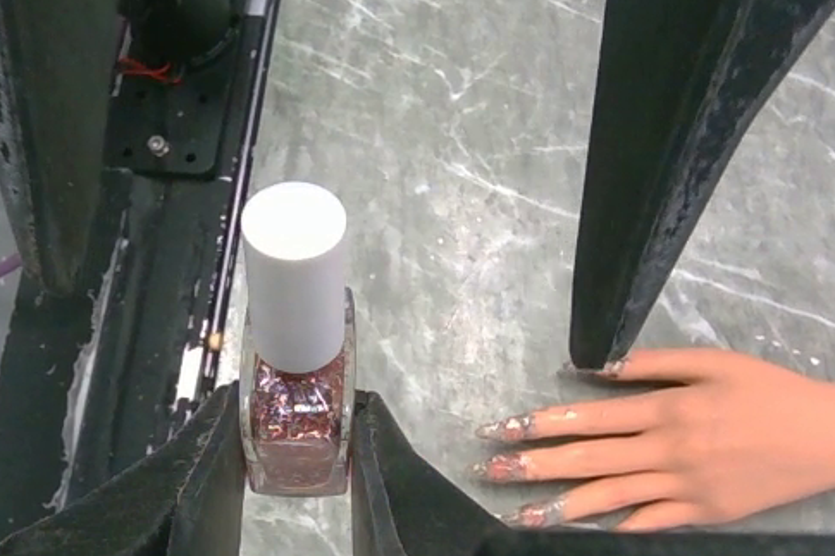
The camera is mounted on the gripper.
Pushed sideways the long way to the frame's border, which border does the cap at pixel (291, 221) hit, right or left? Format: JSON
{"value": "right"}

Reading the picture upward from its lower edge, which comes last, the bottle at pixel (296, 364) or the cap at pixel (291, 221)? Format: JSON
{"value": "the cap"}

